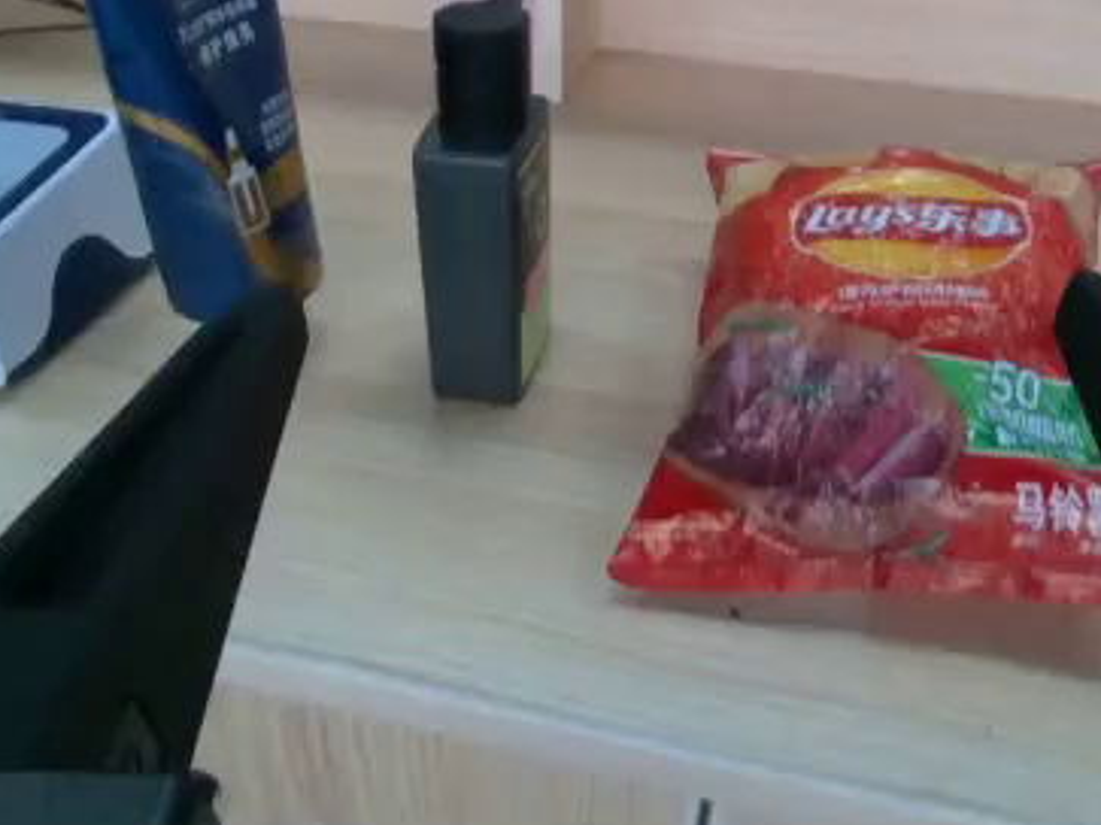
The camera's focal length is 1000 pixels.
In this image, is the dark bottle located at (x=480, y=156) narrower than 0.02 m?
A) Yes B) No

B

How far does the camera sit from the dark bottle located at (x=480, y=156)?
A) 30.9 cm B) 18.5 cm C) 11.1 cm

A

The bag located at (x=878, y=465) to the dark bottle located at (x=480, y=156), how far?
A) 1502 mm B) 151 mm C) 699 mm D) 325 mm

B

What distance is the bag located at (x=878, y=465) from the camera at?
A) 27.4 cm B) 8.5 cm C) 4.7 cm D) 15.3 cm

A

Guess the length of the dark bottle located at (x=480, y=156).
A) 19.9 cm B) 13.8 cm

B

